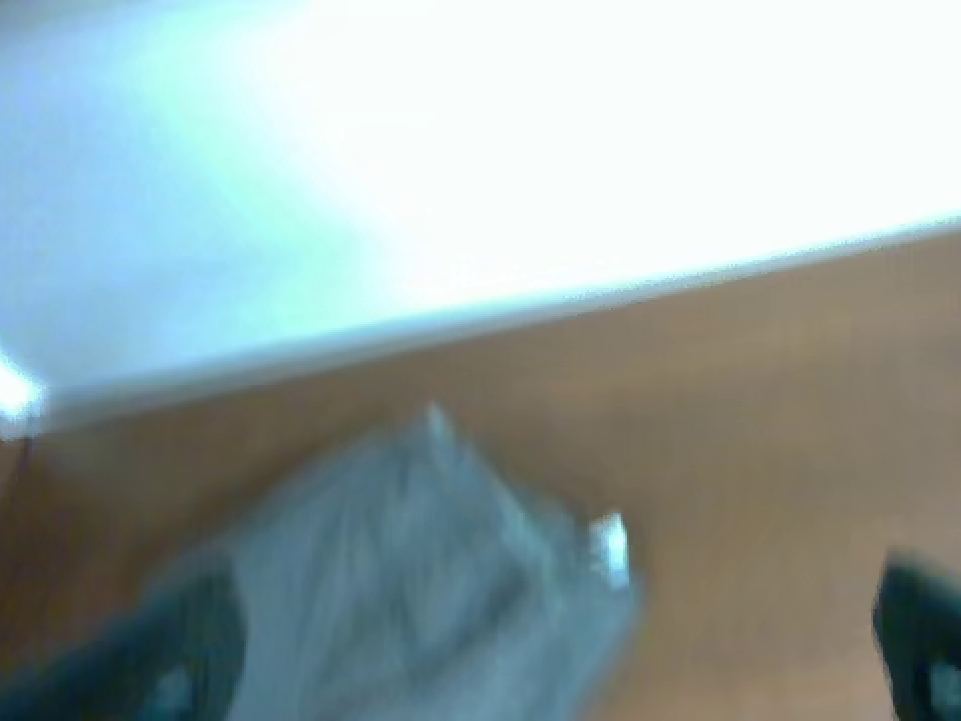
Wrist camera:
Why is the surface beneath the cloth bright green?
It's not green; it's brown.

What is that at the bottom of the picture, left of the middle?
A rumpled grey cloth

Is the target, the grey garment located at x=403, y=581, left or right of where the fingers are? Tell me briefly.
To reach the grey garment located at x=403, y=581, the hand has to go left.

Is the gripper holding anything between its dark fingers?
Can't tell; a grey cloth is between them, but it's too blurry.

